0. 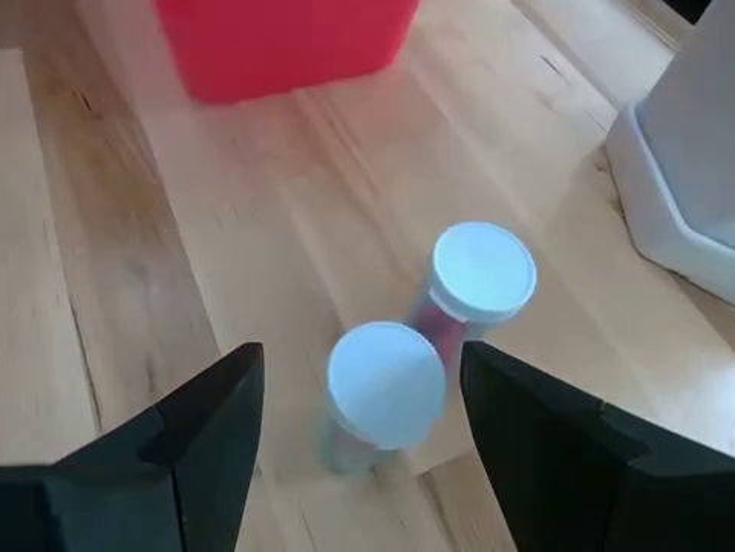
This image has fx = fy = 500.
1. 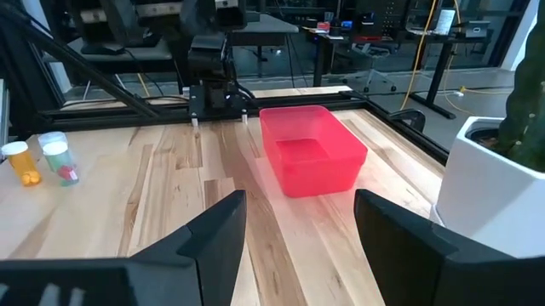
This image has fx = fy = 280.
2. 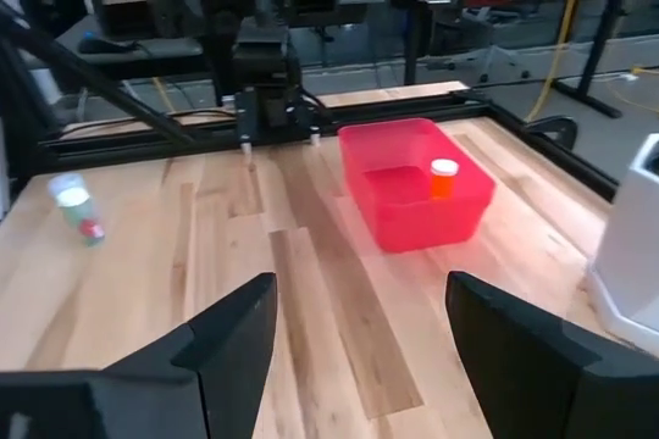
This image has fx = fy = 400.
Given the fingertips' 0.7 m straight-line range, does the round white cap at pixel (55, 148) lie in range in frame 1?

Yes.

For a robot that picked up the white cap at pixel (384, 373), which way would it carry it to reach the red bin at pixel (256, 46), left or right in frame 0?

Left.

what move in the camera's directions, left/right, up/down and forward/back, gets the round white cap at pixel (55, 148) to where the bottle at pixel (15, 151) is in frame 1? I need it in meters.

Left 0.048 m; down 0.005 m; back 0.007 m.

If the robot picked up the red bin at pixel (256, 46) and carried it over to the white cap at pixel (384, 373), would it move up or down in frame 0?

Down.

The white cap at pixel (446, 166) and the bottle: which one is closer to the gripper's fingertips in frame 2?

The white cap.

